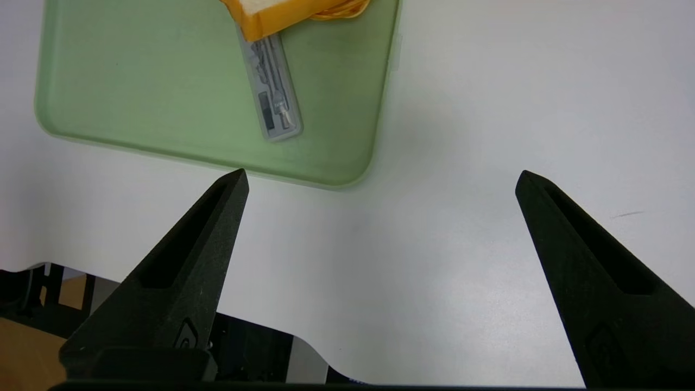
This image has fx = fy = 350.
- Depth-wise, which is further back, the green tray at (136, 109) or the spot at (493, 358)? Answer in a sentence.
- Of the green tray at (136, 109) and the spot at (493, 358), the more remote from the camera is the green tray at (136, 109).
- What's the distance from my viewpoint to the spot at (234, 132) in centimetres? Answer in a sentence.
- The camera sees the spot at (234, 132) at a depth of 33.7 cm.
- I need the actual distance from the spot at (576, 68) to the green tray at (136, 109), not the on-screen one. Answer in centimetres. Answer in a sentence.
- The real-world distance between the spot at (576, 68) and the green tray at (136, 109) is approximately 40.8 cm.
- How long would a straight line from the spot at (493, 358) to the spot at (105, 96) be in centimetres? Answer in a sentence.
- Measured in 3D, the distance from the spot at (493, 358) to the spot at (105, 96) is 45.6 cm.
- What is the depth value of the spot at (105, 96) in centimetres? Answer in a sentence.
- The range from the camera to the spot at (105, 96) is 37.1 cm.
